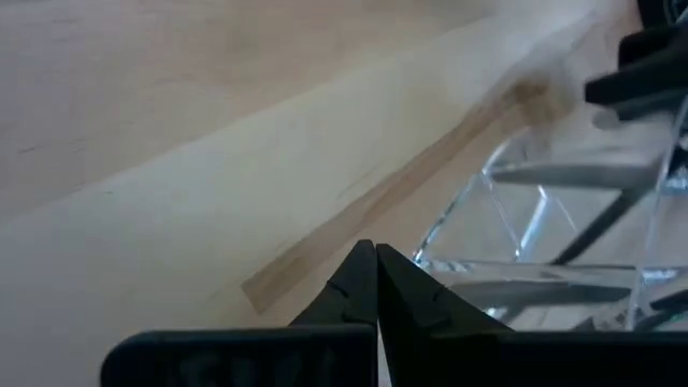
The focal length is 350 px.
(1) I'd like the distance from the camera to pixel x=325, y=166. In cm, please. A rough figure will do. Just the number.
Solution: 13
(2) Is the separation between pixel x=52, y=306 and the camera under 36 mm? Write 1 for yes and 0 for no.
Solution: 0
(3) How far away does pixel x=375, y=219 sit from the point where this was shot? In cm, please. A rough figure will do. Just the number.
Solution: 14
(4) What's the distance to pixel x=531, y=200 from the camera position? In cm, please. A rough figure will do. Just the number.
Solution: 22
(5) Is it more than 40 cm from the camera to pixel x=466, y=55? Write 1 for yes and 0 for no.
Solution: 0
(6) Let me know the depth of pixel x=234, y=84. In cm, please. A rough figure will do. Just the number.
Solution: 11
